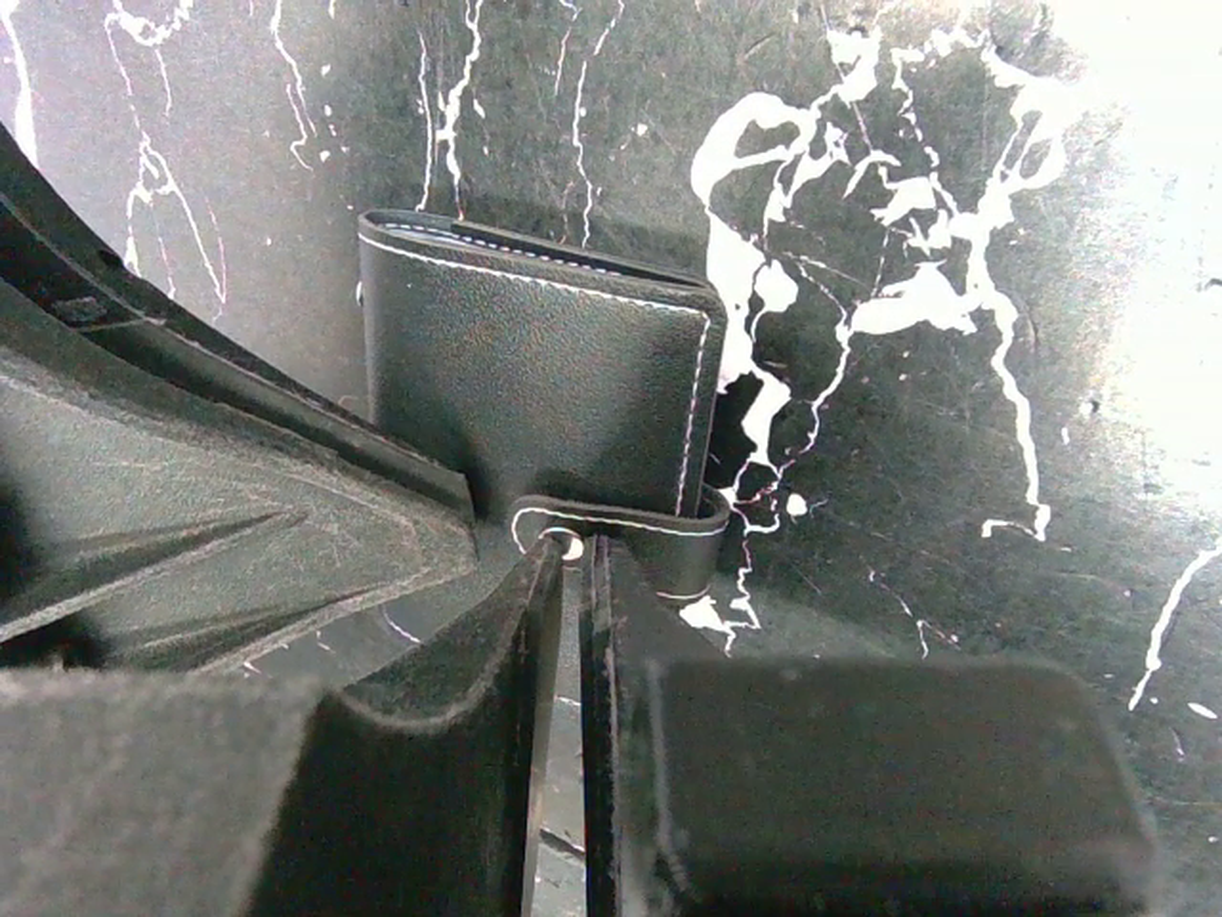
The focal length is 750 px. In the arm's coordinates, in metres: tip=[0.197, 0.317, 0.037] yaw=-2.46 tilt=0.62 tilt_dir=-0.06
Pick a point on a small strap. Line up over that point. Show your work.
Small strap: at (676, 549)
Spot straight below the gripper: (579, 542)
Error right in the image ≈ 0.018 m
Error up in the image ≈ 0.000 m
Image right, in the arm's axes = (cos(yaw), sin(yaw)) = (cos(-2.46), sin(-2.46)) = (-0.777, -0.630)
Image up, in the arm's axes = (-sin(yaw), cos(yaw)) = (0.630, -0.777)
Move = error right × image right + error up × image up = 0.018 × (-0.777, -0.630) + 0.000 × (0.630, -0.777) = (-0.014, -0.011) m
Goal = tip + move = (0.197, 0.317) + (-0.014, -0.011) = (0.183, 0.306) m
Distance to move = √((-0.014)² + (-0.011)²) = 0.018 m
Lined up already (within 0.02 m)? 0.018 < 0.02, so yes
